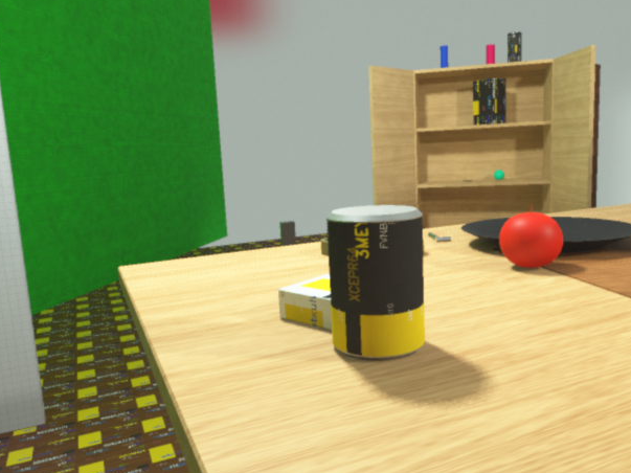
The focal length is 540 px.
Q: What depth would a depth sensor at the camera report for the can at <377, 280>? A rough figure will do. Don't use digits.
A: Thirty-nine centimetres
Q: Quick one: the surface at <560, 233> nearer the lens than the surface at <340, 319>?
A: Nope
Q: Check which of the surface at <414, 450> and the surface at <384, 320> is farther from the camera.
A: The surface at <384, 320>
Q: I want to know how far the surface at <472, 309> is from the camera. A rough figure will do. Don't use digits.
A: Fifty-two centimetres
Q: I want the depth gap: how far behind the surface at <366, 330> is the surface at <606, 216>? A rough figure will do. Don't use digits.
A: Sixty-eight centimetres
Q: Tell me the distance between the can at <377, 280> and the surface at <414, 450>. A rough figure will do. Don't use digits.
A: Thirteen centimetres
